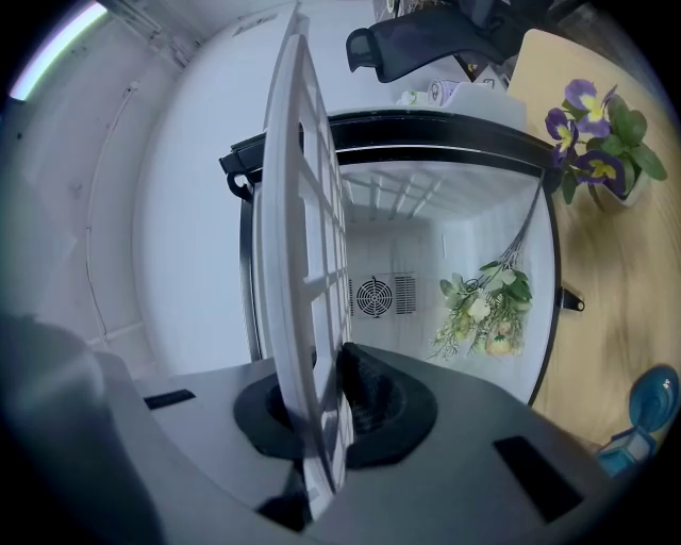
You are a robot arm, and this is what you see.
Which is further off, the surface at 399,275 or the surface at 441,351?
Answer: surface at 399,275
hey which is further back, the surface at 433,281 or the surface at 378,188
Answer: surface at 433,281
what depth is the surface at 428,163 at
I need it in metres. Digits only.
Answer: 0.153
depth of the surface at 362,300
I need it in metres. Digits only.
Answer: 0.377
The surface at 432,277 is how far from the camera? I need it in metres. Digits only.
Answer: 0.354
